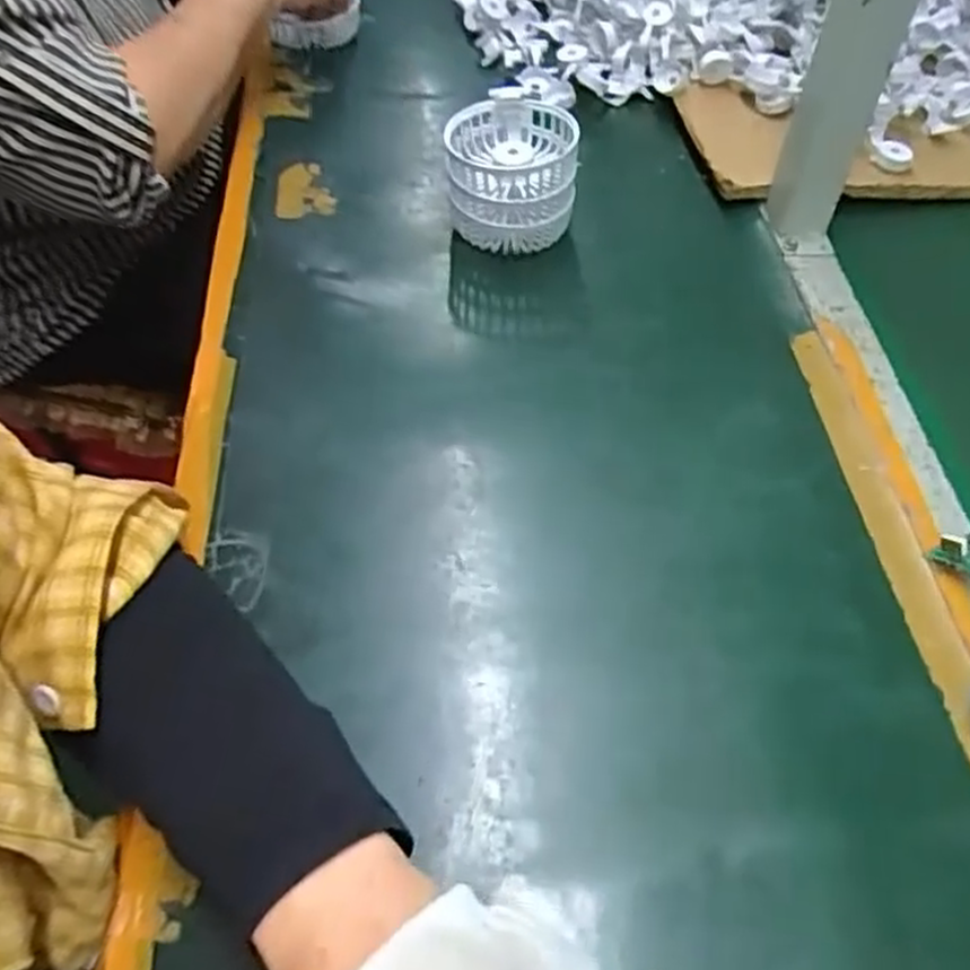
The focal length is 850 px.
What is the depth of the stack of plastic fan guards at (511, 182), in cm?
61.4
